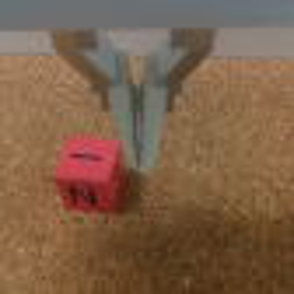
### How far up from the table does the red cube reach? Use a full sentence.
The red cube stands 1.5 in high.

